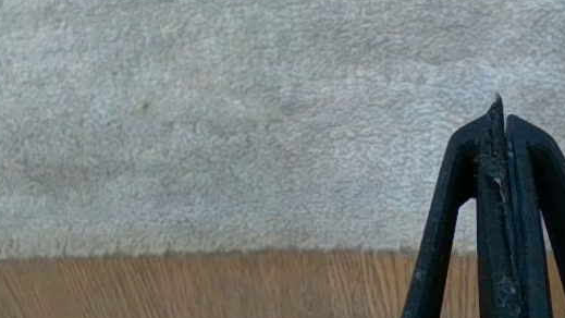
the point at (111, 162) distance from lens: 526 millimetres
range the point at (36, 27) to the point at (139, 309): 220 millimetres
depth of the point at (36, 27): 503 millimetres
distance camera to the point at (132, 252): 549 millimetres
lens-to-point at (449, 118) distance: 449 millimetres
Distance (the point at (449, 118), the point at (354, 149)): 68 millimetres
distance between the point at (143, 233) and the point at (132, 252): 20 millimetres
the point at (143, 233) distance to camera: 540 millimetres
